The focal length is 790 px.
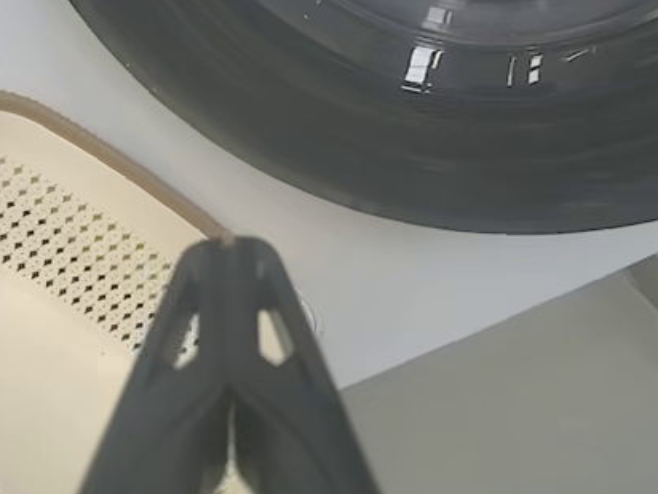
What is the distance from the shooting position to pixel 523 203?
1.352ft

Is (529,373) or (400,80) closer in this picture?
(400,80)

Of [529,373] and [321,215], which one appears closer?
[321,215]

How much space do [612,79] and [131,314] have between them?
36.6cm

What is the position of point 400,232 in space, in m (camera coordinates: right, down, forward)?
(0.045, -0.009, 0.509)

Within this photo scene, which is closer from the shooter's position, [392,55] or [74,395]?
[392,55]

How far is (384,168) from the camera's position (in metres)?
0.41

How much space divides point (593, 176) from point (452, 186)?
0.07 meters

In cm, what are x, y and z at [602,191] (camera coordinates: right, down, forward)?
(13.5, -2.8, 39.9)

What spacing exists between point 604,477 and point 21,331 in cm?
79.6

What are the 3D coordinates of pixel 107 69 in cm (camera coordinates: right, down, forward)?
(-13.3, -10.5, 45.2)

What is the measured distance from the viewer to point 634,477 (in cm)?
112.9

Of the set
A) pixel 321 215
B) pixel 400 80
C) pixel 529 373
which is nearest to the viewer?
pixel 400 80

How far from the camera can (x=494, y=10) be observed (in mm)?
408

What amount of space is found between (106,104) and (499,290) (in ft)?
0.92

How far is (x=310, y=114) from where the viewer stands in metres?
0.40

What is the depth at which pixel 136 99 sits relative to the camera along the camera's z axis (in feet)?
1.52

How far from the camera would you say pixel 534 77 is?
0.39 metres

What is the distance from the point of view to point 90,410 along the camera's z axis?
1.821ft

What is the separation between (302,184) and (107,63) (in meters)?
0.14

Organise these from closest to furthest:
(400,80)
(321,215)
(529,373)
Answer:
1. (400,80)
2. (321,215)
3. (529,373)

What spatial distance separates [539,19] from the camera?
40.0cm

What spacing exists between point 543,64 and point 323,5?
11.2 cm
